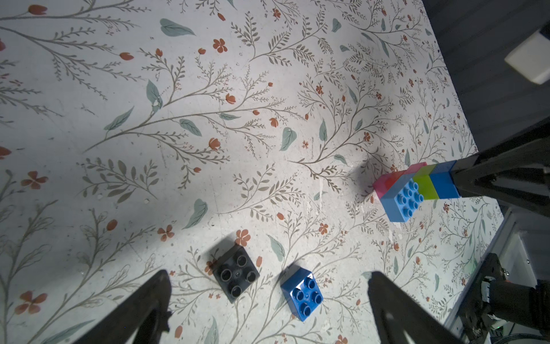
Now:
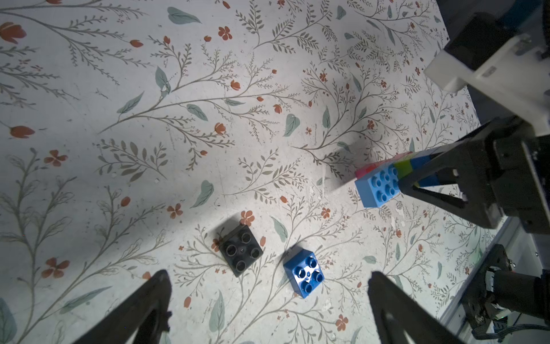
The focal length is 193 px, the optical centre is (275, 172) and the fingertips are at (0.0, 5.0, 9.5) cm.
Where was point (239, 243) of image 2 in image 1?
[234, 267]
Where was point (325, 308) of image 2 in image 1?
[324, 329]
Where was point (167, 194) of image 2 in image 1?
[158, 215]
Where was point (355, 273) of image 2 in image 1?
[353, 290]
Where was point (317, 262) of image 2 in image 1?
[315, 281]
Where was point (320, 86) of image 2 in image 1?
[316, 98]
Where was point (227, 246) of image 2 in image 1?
[221, 271]
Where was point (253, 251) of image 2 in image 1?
[249, 274]
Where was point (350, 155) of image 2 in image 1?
[347, 168]
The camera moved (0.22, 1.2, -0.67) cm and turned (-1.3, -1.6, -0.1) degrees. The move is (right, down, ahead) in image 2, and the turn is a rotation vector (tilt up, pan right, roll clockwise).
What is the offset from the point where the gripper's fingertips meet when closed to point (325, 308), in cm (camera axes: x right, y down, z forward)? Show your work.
Same point in image 1: (324, 329)
Lens distortion: small
Corrected for the turn = (324, 329) rotated by (1.3, 1.6, 0.1) degrees = (329, 323)
Shift in y = 323 − 308 = 15 px
Pixels from centre = 323 − 172 = 151 px
Depth = (focal length × move down − pixels from centre × move ahead) ÷ shift = (193 × 1.2 − 151 × (-0.67)) ÷ 15 = (231.6 − (-101.17)) ÷ 15 = 332.77 ÷ 15 = 22.2 cm
Right of the camera ≈ 5.8 cm
Down from the camera ≈ 14.7 cm
From the fingertips = (right, down, depth) − fingertips = (5.8, 14.7, 22.2) − (0.0, 5.0, 9.5) = (5.8, 9.7, 12.7) cm
Would closing now pinch that exact spot? no
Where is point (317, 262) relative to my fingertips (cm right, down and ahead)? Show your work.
Same point in image 1: (315, 281)
Lens distortion: small
Corrected for the turn = (315, 281) rotated by (1.3, 1.6, 0.1) degrees = (320, 276)
Shift in y = 276 − 262 = 14 px
Pixels from centre = 276 − 172 = 104 px
Depth = (focal length × move down − pixels from centre × move ahead) ÷ shift = (193 × 1.2 − 104 × (-0.67)) ÷ 14 = (231.6 − (-69.68)) ÷ 14 = 301.28 ÷ 14 = 21.5 cm
Right of the camera ≈ 4.7 cm
Down from the camera ≈ 9.4 cm
From the fingertips = (right, down, depth) − fingertips = (4.7, 9.4, 21.5) − (0.0, 5.0, 9.5) = (4.7, 4.4, 12.0) cm
Would closing now pinch that exact spot? no
